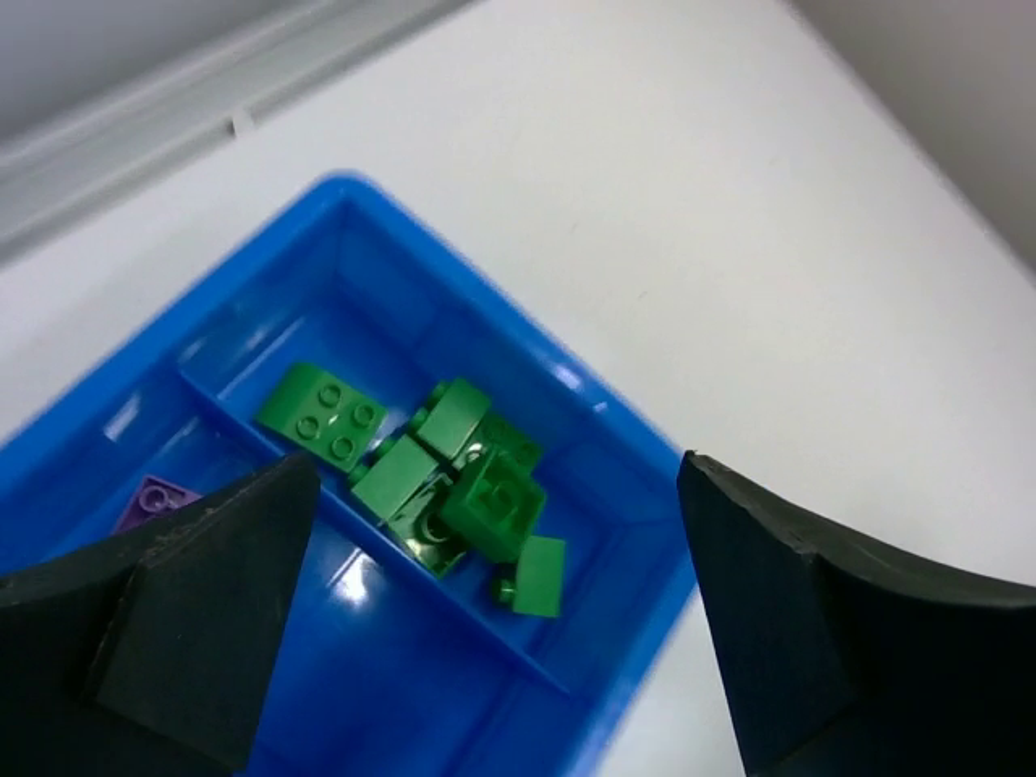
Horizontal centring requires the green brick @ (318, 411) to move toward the right.
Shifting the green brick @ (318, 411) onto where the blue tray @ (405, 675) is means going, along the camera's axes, 4 centimetres to the right, 11 centimetres down and 0 centimetres forward.
